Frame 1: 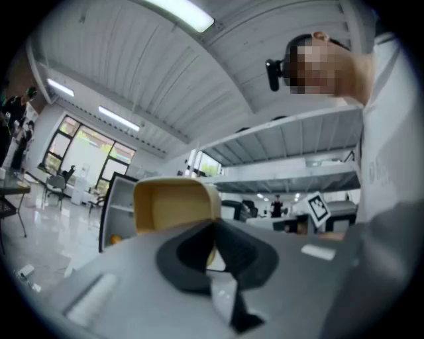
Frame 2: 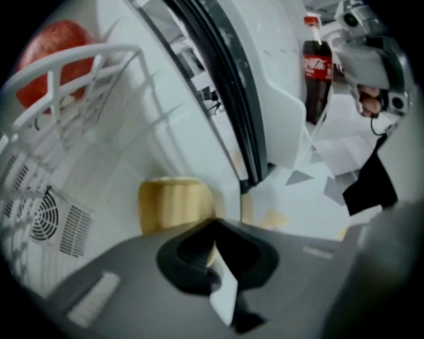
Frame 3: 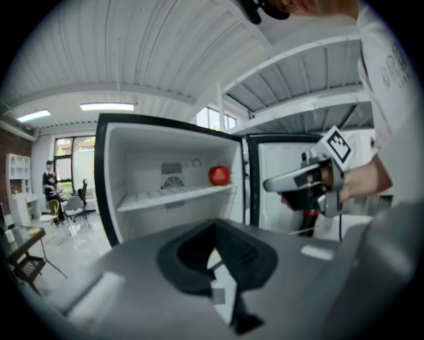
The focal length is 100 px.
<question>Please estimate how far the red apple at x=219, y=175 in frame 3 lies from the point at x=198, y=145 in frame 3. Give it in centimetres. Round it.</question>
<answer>13 cm</answer>
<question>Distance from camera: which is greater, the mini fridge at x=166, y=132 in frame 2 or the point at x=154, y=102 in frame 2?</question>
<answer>the mini fridge at x=166, y=132 in frame 2</answer>
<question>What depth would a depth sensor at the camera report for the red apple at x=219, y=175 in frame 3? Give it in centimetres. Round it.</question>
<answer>33 cm</answer>
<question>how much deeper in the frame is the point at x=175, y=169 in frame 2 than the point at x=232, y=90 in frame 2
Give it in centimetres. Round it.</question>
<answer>10 cm</answer>
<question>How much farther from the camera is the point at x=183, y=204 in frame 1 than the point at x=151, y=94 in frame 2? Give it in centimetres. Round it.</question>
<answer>7 cm</answer>
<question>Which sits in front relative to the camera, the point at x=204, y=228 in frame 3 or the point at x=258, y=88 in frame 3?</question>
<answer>the point at x=204, y=228 in frame 3</answer>
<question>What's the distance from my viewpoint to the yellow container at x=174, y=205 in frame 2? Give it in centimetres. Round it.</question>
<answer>16 cm</answer>
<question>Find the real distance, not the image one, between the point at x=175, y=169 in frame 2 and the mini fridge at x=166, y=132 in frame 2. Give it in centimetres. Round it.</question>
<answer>8 cm</answer>
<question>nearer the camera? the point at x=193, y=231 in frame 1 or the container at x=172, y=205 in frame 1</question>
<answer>the point at x=193, y=231 in frame 1</answer>
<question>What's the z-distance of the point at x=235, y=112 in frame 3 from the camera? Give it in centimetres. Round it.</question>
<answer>453 cm</answer>
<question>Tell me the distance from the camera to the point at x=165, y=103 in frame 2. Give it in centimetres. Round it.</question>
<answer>9 cm</answer>
